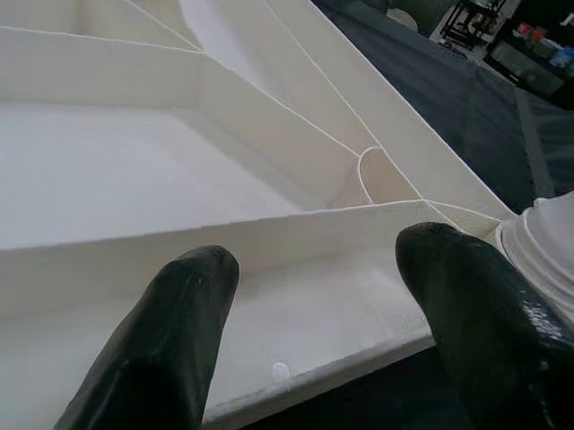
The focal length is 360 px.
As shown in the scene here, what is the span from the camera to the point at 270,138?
0.666 ft

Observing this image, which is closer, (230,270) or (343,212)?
(230,270)

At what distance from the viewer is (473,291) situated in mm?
69

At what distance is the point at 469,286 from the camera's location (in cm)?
7.0

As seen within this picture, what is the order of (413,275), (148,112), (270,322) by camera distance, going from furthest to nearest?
(148,112)
(270,322)
(413,275)

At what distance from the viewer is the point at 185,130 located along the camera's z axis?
0.199m

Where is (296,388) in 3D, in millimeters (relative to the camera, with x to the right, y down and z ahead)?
(3, 53, 108)

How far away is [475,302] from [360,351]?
7.4 centimetres

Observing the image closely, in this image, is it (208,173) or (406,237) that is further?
(208,173)

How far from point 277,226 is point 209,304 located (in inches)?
2.51

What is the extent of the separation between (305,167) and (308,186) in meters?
0.011

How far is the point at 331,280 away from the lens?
164mm

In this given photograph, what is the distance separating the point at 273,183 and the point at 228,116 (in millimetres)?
52

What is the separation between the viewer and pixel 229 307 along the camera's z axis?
0.095 meters

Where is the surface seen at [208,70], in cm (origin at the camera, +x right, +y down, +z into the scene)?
(-4.7, -8.4, 21.1)

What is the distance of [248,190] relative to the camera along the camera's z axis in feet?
0.611

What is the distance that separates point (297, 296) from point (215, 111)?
12.2 centimetres

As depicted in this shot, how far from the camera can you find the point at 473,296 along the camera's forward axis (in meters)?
0.068

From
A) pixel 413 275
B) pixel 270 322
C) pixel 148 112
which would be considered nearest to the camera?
pixel 413 275

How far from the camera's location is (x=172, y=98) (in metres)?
0.204

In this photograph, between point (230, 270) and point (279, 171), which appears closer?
point (230, 270)

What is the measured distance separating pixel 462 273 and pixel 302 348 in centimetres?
7.7

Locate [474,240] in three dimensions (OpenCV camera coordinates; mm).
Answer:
(41, 6, 79)
